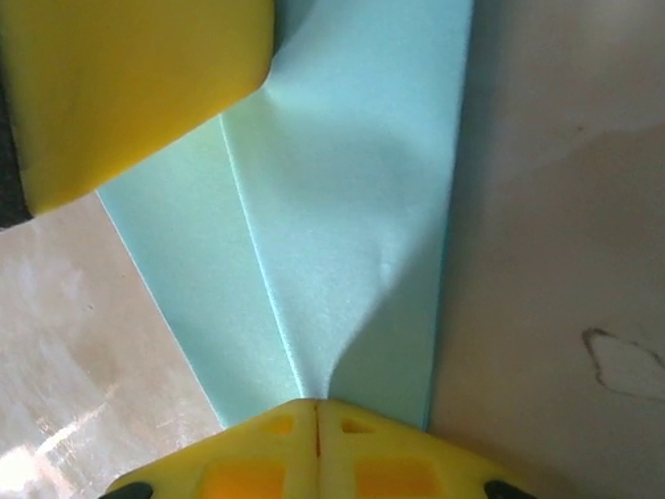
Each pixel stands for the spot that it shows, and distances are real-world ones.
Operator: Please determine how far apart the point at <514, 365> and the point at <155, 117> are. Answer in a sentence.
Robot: The distance of the point at <514, 365> from the point at <155, 117> is about 56 mm.
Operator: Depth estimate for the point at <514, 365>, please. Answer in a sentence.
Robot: The distance between the lens and the point at <514, 365> is 70 mm.
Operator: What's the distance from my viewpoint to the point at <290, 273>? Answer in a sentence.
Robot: In this image, the depth of the point at <290, 273> is roughly 89 mm.
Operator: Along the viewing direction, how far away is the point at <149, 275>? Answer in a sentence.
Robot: The camera is separated from the point at <149, 275> by 115 mm.
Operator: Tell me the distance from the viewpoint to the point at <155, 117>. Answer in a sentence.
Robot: Seen from the camera, the point at <155, 117> lies at a depth of 61 mm.
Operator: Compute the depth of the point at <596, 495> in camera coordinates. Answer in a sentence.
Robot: The point at <596, 495> appears at a camera distance of 69 mm.
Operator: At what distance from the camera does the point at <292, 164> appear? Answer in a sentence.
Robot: The point at <292, 164> lies at roughly 81 mm from the camera.
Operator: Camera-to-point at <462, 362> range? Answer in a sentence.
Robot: The point at <462, 362> appears at a camera distance of 75 mm.
